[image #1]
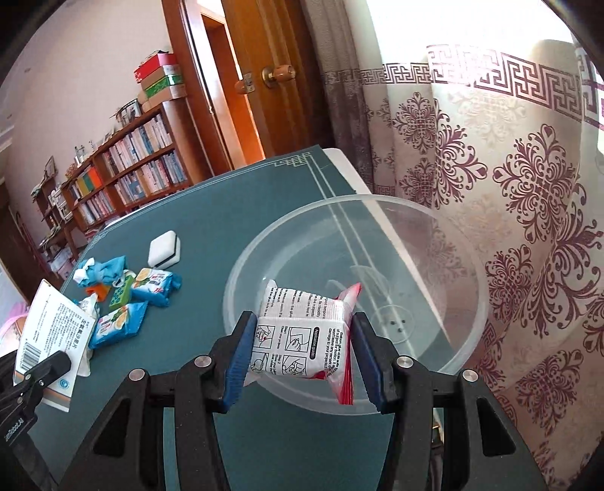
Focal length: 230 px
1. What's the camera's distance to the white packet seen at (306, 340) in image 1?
Around 3.9 in.
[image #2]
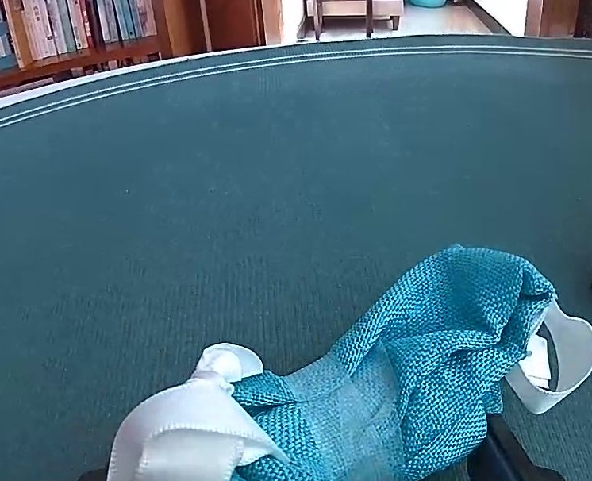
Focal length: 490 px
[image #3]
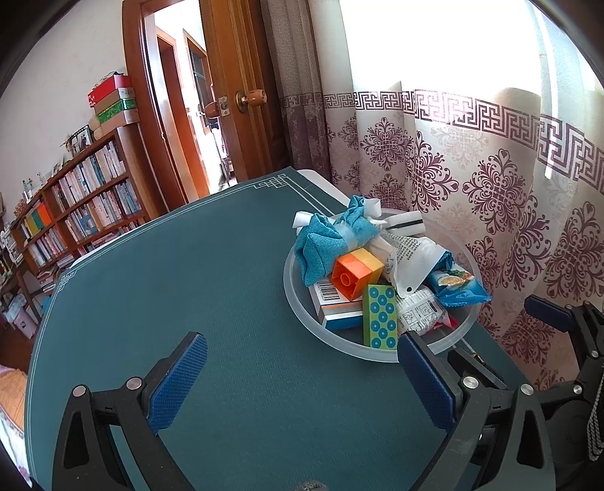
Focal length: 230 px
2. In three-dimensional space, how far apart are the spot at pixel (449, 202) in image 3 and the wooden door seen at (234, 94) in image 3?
approx 22.9 in
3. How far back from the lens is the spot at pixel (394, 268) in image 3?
The spot at pixel (394, 268) in image 3 sits about 8.3 in away.
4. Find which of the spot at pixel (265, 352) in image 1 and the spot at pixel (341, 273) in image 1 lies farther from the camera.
My answer is the spot at pixel (341, 273) in image 1.
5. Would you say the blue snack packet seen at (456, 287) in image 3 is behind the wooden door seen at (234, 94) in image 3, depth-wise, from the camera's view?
No.
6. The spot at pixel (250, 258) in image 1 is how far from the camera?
Depth: 9.0 in.
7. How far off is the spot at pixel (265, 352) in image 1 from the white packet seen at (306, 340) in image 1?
It's about 0.8 in.
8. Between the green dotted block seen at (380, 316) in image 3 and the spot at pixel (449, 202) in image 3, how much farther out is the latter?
4.4 in farther.
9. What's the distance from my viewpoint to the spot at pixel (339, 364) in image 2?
That's 3.9 in.
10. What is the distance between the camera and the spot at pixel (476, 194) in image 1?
Roughly 8.3 in from the viewpoint.
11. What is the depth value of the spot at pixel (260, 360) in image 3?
Estimated at 8.5 in.
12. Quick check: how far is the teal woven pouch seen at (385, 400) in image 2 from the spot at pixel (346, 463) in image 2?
That's roughly 0.6 in.
